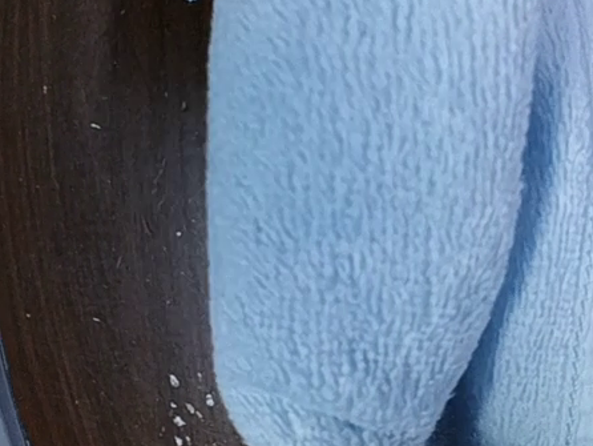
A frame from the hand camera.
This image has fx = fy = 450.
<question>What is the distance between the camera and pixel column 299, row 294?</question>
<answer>The depth is 66 mm.</answer>
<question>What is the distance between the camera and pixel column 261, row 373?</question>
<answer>The depth is 69 mm.</answer>
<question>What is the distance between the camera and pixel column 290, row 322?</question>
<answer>The depth is 67 mm.</answer>
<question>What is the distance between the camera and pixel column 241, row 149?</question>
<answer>The depth is 70 mm.</answer>
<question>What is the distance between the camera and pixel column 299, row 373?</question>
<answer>The depth is 66 mm.</answer>
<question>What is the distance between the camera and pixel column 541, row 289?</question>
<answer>The depth is 73 mm.</answer>
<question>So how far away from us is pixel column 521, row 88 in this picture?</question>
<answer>It's about 59 mm away.</answer>
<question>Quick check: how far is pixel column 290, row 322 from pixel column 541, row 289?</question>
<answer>About 46 mm apart.</answer>
